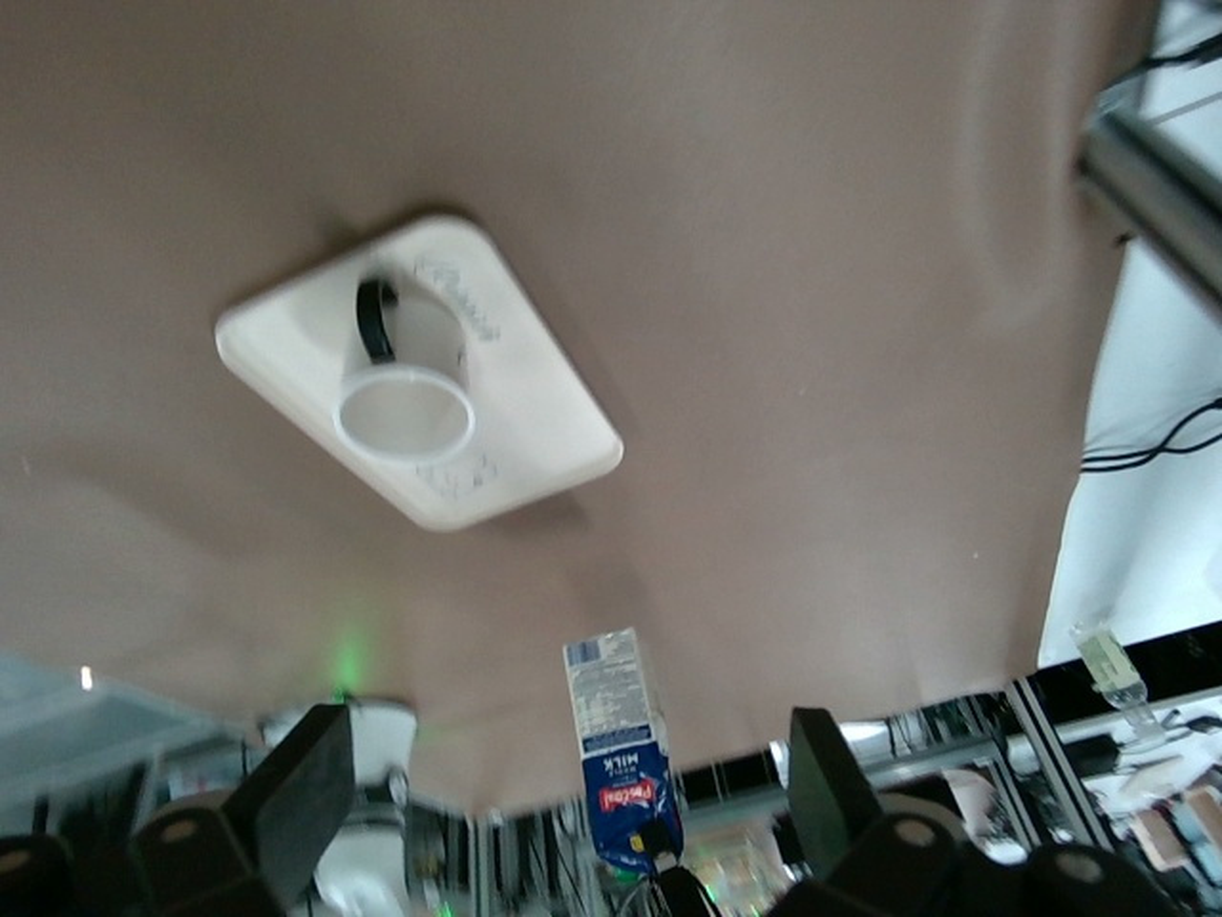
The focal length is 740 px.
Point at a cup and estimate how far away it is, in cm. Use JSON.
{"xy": [405, 409], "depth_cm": 54.7}
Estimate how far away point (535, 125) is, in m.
0.451
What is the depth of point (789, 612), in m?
1.039
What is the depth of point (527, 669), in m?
1.058
